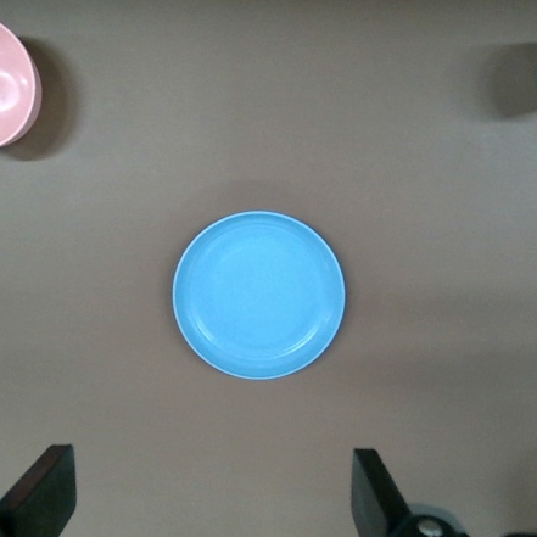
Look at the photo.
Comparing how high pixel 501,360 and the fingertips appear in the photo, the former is higher.
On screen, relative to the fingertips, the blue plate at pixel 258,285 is higher.
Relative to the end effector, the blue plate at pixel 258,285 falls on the right.
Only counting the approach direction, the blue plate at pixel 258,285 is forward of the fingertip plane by 15.8 in.
